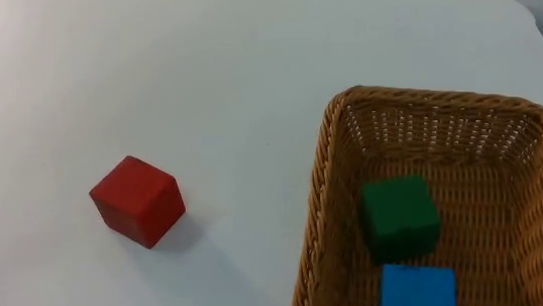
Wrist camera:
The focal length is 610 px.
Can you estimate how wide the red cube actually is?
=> 68mm
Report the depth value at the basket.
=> 532mm
